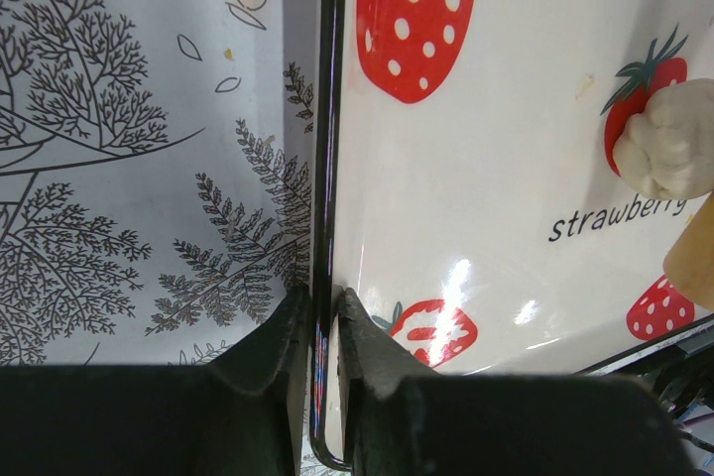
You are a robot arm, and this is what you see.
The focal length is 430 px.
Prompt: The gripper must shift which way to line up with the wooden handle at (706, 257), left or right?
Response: right

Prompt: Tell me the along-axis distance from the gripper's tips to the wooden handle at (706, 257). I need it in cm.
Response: roughly 1.7 centimeters

